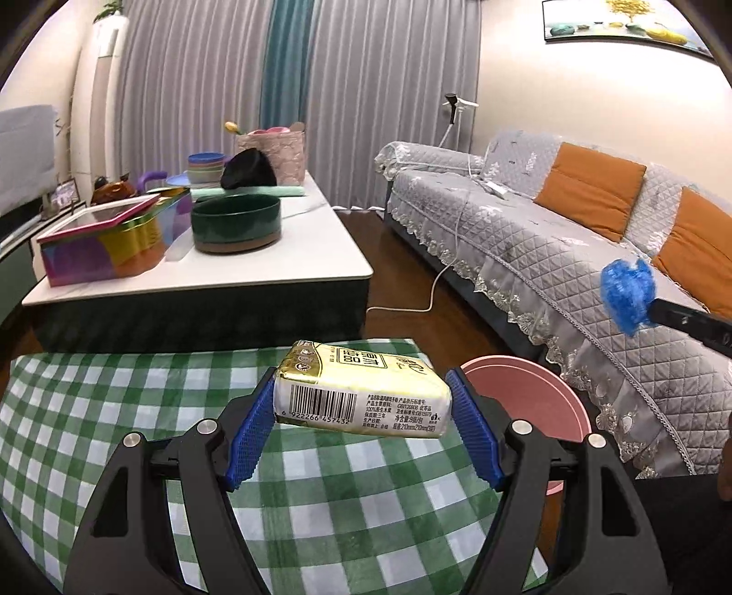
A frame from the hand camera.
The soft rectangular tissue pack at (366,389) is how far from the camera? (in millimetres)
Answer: 100 millimetres
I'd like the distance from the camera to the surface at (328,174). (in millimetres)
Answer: 2031 millimetres
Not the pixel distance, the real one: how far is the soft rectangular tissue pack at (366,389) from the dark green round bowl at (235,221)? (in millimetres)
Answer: 315 millimetres
